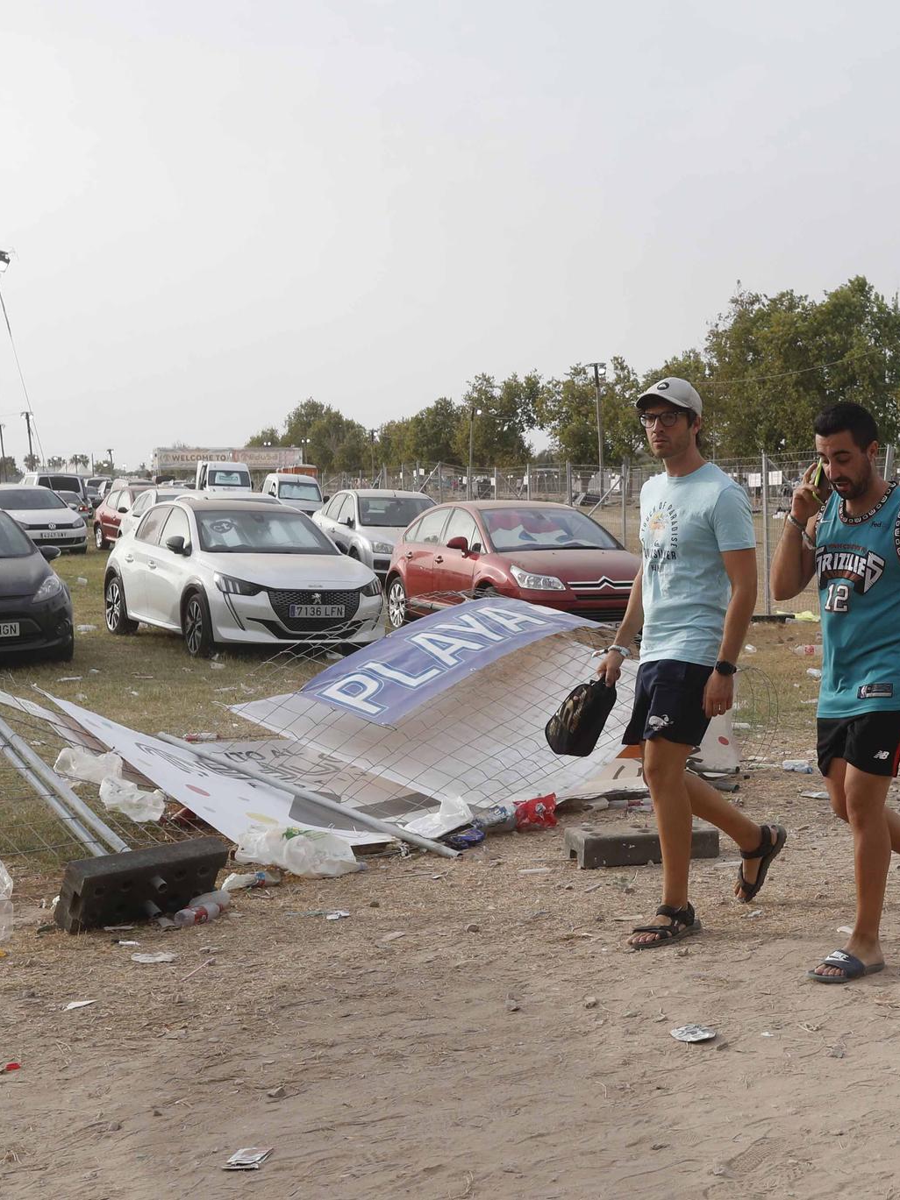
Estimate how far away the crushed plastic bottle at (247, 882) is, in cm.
586.5
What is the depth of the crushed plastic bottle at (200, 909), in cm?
538.3
